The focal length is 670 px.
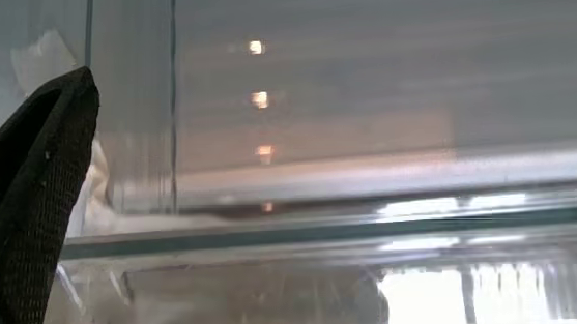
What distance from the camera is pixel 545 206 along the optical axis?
316 millimetres

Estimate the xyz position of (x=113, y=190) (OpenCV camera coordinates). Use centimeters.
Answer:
(-8.8, 1.4, 33.8)

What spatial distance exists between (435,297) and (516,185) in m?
0.065

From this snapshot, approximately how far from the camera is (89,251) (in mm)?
344

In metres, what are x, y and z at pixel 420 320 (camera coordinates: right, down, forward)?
(0.061, 0.073, 0.319)

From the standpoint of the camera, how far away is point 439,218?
325mm

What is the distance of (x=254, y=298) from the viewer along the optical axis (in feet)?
1.086

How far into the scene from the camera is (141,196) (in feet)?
1.113

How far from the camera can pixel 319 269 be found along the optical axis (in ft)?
1.083

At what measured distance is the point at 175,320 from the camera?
33.3 cm

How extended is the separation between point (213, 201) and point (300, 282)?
0.058 meters

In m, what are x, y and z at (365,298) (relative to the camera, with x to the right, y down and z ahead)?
(0.036, 0.064, 0.324)

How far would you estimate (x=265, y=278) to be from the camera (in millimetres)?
332

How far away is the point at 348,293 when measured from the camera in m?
0.326
